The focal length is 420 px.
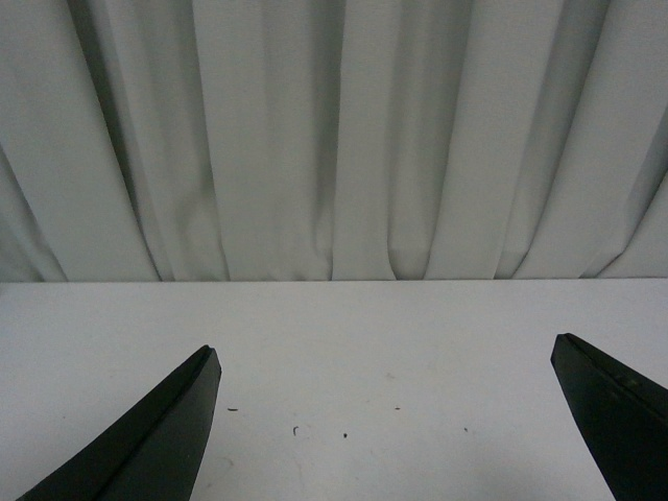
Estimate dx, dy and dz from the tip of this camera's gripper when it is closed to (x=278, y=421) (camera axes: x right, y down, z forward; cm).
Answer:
(-6.2, 13.6, 29.6)

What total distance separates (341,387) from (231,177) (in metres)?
0.266

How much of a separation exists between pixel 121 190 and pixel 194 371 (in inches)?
19.42

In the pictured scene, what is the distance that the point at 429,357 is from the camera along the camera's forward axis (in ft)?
1.539

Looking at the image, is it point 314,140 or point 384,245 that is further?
point 384,245

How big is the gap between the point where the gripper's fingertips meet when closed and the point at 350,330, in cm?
41.5

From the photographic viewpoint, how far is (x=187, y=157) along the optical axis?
487 mm

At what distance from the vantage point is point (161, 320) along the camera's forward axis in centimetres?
52.8

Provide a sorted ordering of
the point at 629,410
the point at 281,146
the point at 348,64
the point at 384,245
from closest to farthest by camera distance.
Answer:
the point at 629,410 < the point at 348,64 < the point at 281,146 < the point at 384,245

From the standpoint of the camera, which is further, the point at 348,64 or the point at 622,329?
the point at 622,329

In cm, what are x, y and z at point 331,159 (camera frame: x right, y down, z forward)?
(-0.4, -11.4, 49.1)

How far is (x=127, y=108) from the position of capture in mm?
450

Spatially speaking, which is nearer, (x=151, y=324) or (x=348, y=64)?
(x=348, y=64)

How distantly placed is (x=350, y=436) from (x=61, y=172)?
1.451 feet

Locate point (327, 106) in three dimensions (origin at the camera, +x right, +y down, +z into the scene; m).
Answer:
(-0.008, -0.163, 0.455)

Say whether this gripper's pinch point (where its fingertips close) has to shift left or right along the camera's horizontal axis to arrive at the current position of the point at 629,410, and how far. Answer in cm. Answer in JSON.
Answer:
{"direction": "right", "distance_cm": 4.4}

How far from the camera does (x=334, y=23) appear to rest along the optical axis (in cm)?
41.0

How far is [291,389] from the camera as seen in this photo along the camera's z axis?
43.0 centimetres

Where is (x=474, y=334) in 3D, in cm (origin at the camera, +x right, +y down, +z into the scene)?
(16.9, 9.5, 50.1)

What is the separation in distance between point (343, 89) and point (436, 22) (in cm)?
11.3

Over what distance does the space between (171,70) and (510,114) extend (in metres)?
0.358

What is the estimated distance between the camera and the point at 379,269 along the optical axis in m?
0.582

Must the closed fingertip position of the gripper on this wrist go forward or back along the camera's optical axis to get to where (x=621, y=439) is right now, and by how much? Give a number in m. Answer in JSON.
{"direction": "back", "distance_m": 0.024}

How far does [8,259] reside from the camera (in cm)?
58.1

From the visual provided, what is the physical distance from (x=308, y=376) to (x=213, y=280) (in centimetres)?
23.6

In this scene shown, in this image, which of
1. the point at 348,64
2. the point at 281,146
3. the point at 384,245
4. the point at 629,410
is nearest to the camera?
the point at 629,410

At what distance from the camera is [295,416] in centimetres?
40.0
